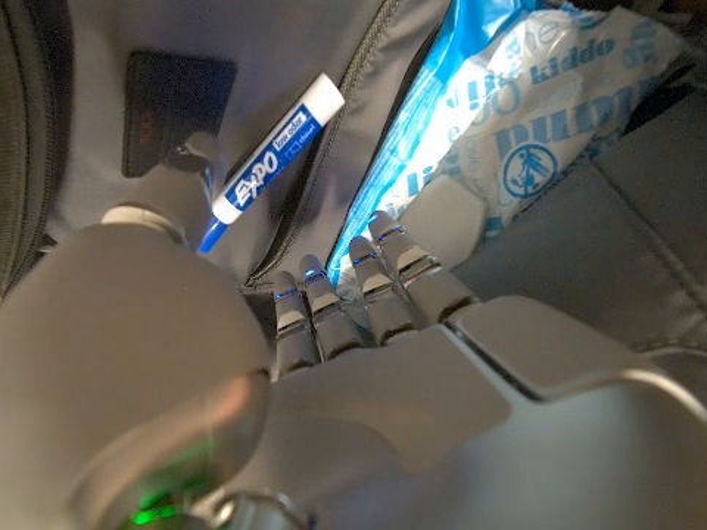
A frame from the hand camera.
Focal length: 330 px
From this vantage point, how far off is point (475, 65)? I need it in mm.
187 millimeters.

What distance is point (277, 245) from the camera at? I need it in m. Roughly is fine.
0.25 meters.

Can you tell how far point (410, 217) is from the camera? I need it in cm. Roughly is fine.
24 centimeters.

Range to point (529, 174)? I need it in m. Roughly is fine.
0.21 meters.

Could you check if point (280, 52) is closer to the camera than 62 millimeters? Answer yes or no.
No.

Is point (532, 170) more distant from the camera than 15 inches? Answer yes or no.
No.

